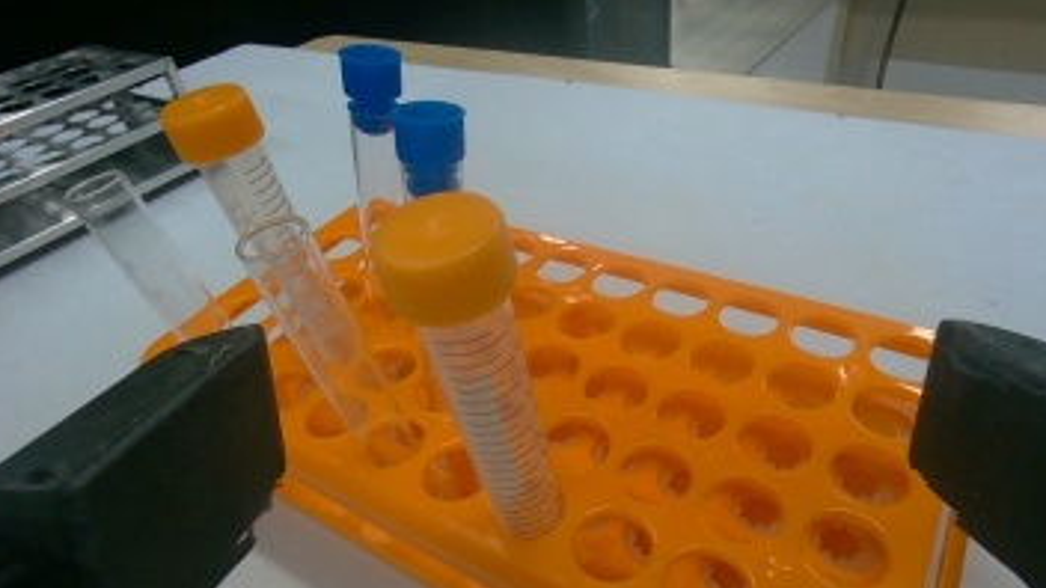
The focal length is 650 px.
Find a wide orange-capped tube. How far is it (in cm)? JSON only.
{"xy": [209, 120], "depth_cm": 14.8}
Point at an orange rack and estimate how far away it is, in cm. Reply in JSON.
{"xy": [741, 580], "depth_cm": 14.0}
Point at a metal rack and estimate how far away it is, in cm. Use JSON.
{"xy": [52, 120], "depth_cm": 38.0}
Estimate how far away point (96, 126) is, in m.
0.39
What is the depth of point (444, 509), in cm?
15.8
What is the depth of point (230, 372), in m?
0.07
